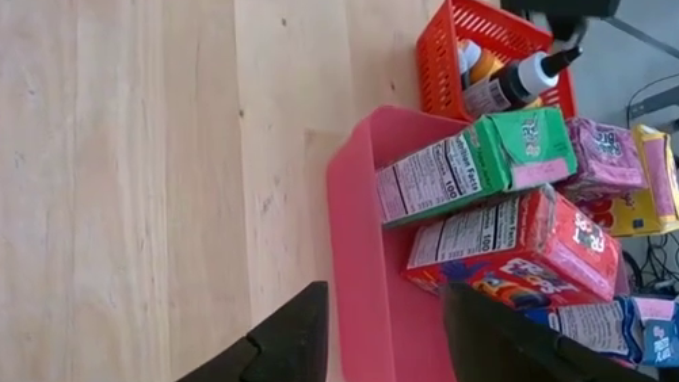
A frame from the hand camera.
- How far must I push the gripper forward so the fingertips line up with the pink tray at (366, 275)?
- 5.3 inches
